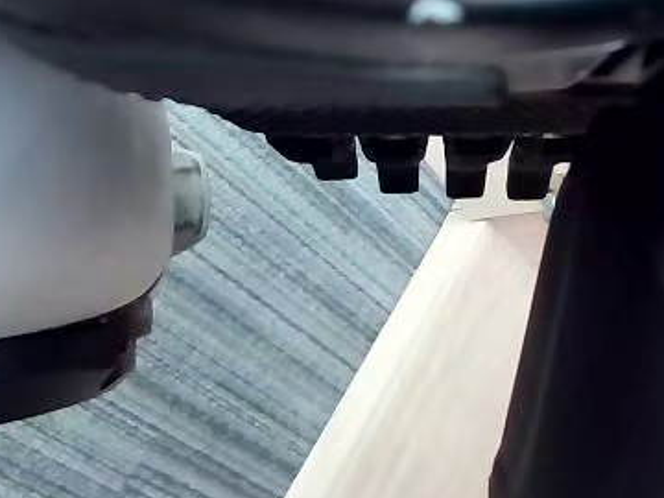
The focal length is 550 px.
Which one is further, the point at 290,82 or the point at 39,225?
the point at 39,225

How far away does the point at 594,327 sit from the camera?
0.050 meters

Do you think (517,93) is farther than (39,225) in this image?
No

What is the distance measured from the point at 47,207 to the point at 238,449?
1.338 feet

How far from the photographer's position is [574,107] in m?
0.065

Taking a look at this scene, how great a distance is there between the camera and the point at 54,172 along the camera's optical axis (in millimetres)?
109

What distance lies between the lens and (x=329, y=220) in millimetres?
523

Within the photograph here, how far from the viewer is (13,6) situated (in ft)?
0.191

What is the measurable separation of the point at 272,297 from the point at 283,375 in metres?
0.067

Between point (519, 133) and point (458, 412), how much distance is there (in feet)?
1.487

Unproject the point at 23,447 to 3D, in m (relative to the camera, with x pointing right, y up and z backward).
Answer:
(-0.197, -0.129, -0.421)

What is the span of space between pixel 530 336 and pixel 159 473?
44.5cm

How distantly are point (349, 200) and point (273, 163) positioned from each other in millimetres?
80

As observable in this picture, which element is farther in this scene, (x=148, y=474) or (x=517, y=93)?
(x=148, y=474)

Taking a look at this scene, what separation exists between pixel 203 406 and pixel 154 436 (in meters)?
0.038

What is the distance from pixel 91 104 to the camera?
0.108m

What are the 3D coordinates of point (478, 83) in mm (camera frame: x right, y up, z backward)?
(16, 18, -57)

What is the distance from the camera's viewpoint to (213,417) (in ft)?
1.556

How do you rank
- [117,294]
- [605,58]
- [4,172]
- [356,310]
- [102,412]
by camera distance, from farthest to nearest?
1. [356,310]
2. [102,412]
3. [117,294]
4. [4,172]
5. [605,58]

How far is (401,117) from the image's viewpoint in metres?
0.081

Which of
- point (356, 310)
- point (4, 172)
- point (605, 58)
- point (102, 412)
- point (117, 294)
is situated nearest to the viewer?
point (605, 58)

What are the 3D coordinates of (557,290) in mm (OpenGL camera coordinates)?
(24, -5, -57)

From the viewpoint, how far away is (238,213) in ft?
1.600
